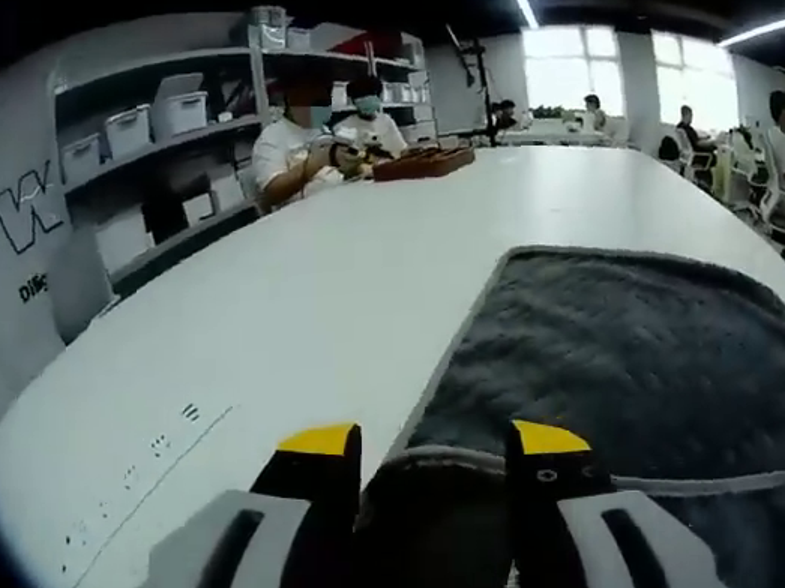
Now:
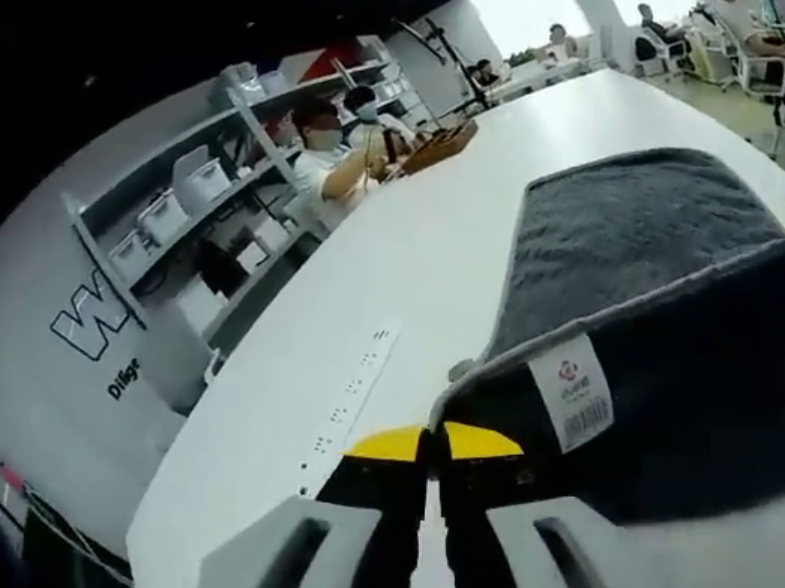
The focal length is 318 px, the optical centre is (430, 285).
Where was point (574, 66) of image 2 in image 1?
[597, 138]
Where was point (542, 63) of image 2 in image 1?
[566, 124]
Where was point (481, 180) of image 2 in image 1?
[447, 218]
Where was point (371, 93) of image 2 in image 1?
[379, 88]
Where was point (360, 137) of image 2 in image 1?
[349, 128]
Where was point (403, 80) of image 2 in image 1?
[424, 90]
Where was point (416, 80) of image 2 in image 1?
[437, 95]
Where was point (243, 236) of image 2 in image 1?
[199, 183]
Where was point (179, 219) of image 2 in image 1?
[141, 139]
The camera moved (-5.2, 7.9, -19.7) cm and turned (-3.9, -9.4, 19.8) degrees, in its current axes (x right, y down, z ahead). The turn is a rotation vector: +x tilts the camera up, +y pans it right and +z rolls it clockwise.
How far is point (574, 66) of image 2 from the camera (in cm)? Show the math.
Match in image 1: (597, 138)
Lens distortion: too large to triangulate
Depth ~ 225.2 cm
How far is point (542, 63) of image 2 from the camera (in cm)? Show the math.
Match in image 1: (566, 124)
Lens distortion: too large to triangulate
Depth ~ 247.0 cm
